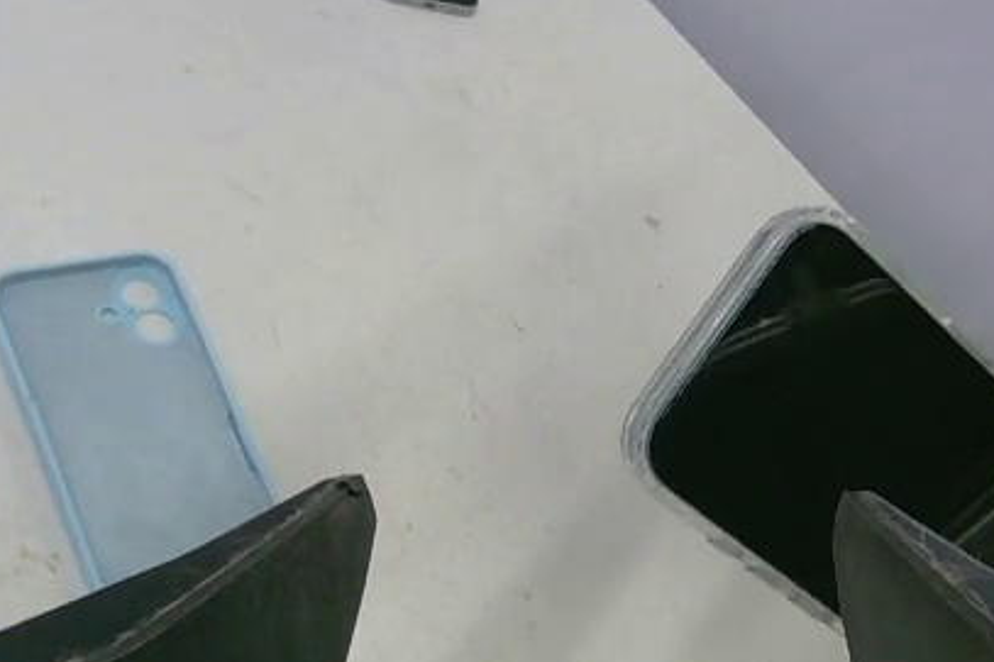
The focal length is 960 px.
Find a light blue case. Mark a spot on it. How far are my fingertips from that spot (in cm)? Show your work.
Where the fingertips would meet: pixel (597, 507), depth: about 14.9 cm
Light blue case: pixel (155, 470), depth: about 38.8 cm
Ahead = object depth - fingertip depth = 38.8 - 14.9 = 23.9 cm
Right of the fingertips: about -18.8 cm
Down from the fingertips: about 1.3 cm
Distance = sqrt(ahead^2 + right^2 + down^2) = sqrt(23.9^2 + (-18.8)^2 + 1.3^2) = 30.4 cm
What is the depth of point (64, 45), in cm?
46.1
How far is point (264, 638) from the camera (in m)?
0.111
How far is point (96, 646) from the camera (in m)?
0.084
